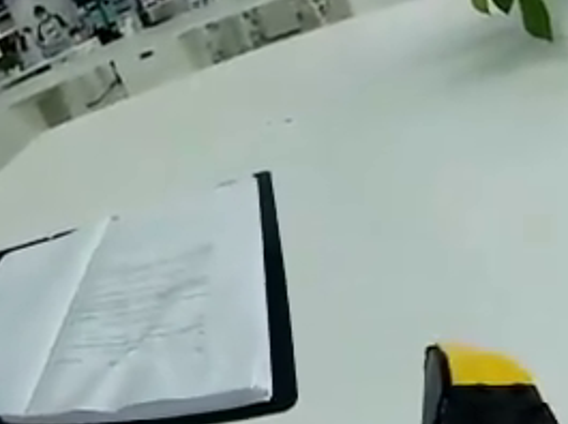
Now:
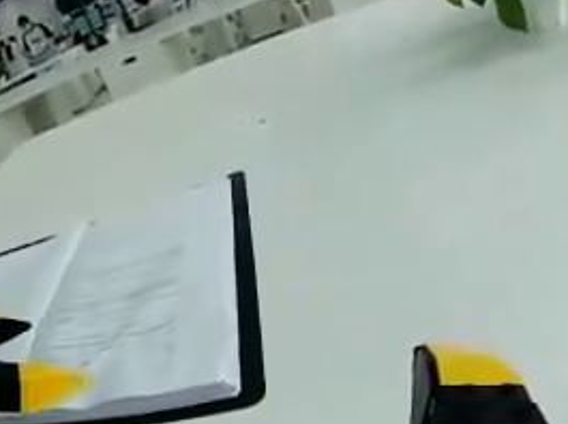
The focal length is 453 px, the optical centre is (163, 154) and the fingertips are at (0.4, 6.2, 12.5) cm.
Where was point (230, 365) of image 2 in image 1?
[262, 369]
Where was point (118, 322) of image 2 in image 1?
[146, 322]
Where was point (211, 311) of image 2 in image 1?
[241, 313]
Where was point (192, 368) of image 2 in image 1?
[224, 371]
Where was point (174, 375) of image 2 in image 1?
[206, 379]
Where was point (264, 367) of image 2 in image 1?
[296, 372]
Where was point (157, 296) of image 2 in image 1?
[186, 296]
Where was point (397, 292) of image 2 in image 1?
[424, 296]
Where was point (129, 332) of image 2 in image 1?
[157, 333]
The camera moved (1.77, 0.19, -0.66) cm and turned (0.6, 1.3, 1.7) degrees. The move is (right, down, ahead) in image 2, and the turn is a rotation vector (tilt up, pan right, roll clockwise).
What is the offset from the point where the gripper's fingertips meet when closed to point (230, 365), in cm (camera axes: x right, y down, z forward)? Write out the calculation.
In image 1: (262, 369)
Lens distortion: too large to triangulate
Estimated depth: about 26.2 cm
Right of the camera: about 4.2 cm
Down from the camera: about 13.3 cm
Offset = (right, down, depth) - fingertips = (4.2, 13.3, 26.2) - (0.4, 6.2, 12.5) = (3.8, 7.1, 13.7) cm
Is that point where the fingertips would close? no
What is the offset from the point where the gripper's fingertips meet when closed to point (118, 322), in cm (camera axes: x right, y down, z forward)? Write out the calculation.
In image 1: (146, 322)
Lens distortion: small
Without the rotation = (146, 322) rotated by (-0.6, -1.3, -1.7) degrees = (141, 328)
Shift in x = 141 - 118 = 23 px
Pixels from centre = 141 - 163 = -22 px
Depth = (focal length * move right - pixels from centre * move ahead) / shift = (453 * 1.77 - (-22) * (-0.66)) / 23 = (801.81 - 14.52) / 23 = 787.29 / 23 = 34.2 cm
Right of the camera: about -3.6 cm
Down from the camera: about 13.4 cm
Offset = (right, down, depth) - fingertips = (-3.6, 13.4, 34.2) - (0.4, 6.2, 12.5) = (-4.0, 7.2, 21.7) cm
Is that point where the fingertips would close? no
